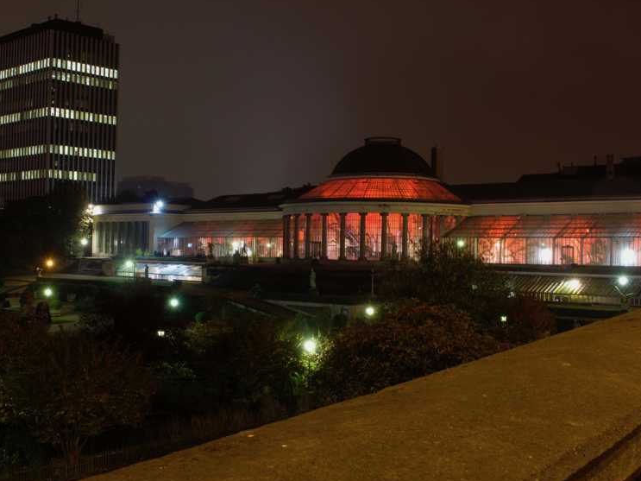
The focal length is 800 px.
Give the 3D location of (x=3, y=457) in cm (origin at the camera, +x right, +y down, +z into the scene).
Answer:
(-940, 642, 2321)

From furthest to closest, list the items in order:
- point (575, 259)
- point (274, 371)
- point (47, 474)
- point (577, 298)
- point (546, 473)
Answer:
1. point (575, 259)
2. point (577, 298)
3. point (274, 371)
4. point (47, 474)
5. point (546, 473)

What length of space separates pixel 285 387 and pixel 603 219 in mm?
40099

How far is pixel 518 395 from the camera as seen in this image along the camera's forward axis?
10.3 feet

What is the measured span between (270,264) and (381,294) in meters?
30.5

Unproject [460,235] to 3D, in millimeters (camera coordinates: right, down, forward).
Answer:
(11840, -440, 69045)

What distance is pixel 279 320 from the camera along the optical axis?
36795mm

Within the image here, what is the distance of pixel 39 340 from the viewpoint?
25.8 meters

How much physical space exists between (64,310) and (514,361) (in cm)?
5520

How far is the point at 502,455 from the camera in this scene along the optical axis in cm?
242

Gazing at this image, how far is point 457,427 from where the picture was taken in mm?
2674

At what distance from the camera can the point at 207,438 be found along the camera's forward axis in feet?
76.6

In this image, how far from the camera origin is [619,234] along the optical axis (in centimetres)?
6111

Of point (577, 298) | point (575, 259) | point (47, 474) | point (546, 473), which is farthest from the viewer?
point (575, 259)

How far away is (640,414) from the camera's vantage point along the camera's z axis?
2922 millimetres

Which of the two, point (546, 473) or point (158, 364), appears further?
point (158, 364)

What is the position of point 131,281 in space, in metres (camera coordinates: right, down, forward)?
(-13.60, 2.99, 56.94)

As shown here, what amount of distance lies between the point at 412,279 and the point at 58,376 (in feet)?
53.8

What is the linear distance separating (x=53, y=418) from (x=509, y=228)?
50650 mm

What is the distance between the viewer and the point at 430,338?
2305cm

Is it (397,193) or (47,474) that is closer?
(47,474)

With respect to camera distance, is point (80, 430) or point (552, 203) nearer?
point (80, 430)

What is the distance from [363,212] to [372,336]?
45360 millimetres
